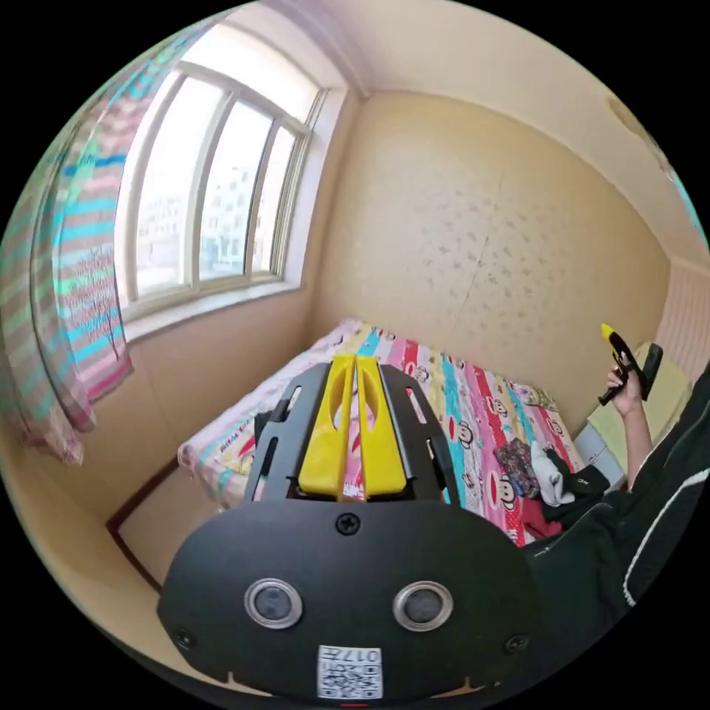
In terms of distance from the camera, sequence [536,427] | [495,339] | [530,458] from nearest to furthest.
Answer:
[530,458] < [536,427] < [495,339]

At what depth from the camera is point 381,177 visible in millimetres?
1392

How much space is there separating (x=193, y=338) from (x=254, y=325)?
0.505 m

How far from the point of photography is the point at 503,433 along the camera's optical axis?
1132mm

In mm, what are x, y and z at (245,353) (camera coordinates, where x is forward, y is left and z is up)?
(1333, 796, 48)

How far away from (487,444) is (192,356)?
1.703 m

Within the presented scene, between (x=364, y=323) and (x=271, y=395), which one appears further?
(x=364, y=323)

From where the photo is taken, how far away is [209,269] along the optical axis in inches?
41.58

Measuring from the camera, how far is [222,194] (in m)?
0.842

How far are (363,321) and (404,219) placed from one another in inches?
40.14

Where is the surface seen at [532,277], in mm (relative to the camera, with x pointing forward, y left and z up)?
(1319, -1467, 697)

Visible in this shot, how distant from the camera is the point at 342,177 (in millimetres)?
1477

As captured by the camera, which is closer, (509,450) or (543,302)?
(509,450)

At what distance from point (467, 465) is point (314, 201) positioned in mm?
2050

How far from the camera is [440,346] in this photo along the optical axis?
186.4cm

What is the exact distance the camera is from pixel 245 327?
1.248 metres

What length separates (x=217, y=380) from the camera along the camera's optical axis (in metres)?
1.151

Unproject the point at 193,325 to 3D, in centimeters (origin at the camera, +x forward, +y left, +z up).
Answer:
(83.4, 82.2, 17.0)

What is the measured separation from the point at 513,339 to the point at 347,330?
1530 mm

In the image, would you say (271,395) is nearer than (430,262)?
Yes

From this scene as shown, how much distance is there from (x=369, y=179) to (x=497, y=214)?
1135 mm

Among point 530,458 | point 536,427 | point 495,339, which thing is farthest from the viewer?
point 495,339

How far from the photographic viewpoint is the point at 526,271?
1321 mm
